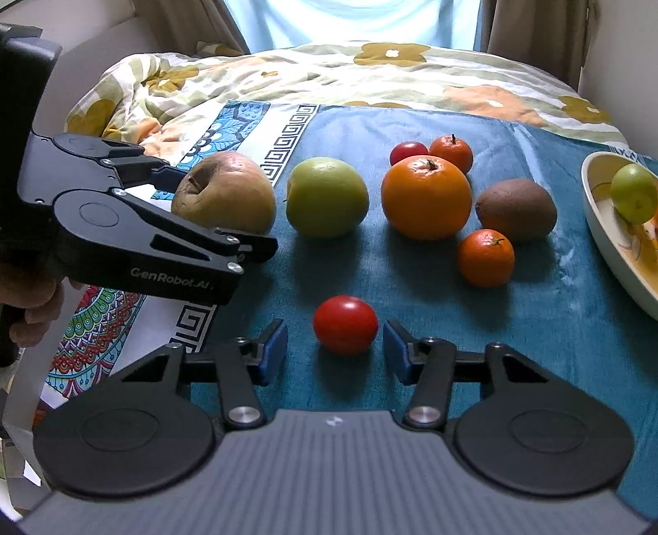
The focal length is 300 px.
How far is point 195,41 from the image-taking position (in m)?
1.283

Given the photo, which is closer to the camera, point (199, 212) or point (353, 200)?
point (199, 212)

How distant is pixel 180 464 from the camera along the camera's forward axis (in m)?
0.038

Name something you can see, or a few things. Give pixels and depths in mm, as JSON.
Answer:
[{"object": "green apple", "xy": [327, 198], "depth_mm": 184}, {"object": "kiwi", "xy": [516, 210], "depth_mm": 177}, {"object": "small red fruit", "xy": [346, 325], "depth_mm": 145}, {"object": "blue cloth", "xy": [555, 329], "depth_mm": 150}]

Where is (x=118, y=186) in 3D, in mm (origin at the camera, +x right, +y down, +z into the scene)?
(-107, -33, 123)

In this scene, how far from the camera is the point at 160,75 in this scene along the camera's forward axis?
967 mm

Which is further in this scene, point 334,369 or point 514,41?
point 514,41

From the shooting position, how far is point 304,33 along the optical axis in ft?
4.182

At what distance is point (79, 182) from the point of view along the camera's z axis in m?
0.106

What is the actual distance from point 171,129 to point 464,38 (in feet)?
4.562

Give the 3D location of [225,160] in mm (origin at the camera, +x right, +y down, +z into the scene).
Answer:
(-67, -58, 178)

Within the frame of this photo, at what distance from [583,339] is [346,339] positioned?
0.509 ft

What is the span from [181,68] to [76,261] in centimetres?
134.7

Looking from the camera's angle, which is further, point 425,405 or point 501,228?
point 501,228

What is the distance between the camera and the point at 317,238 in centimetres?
19.8

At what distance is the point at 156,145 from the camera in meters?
0.746

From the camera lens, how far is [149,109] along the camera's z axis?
0.809m

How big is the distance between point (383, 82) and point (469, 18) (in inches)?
34.05
